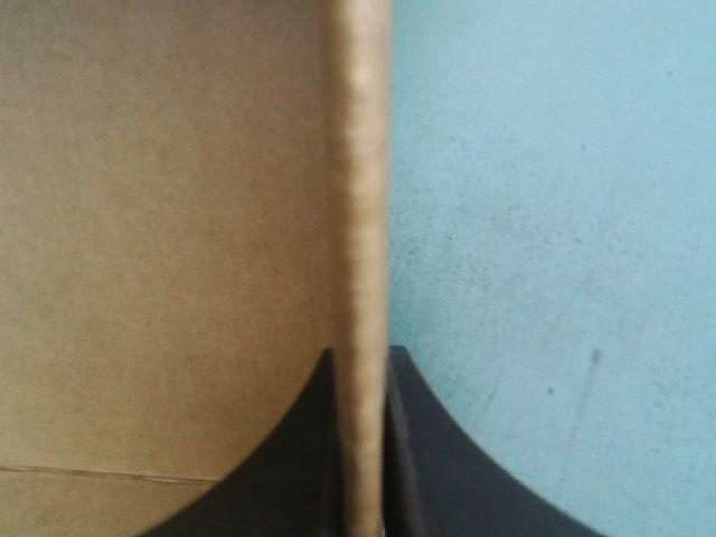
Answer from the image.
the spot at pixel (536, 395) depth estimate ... 35.8 centimeters
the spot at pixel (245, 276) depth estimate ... 19.4 centimeters
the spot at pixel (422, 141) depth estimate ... 40.9 centimeters
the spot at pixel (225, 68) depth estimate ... 17.9 centimeters
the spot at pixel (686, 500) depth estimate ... 33.7 centimeters
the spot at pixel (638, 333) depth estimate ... 36.4 centimeters
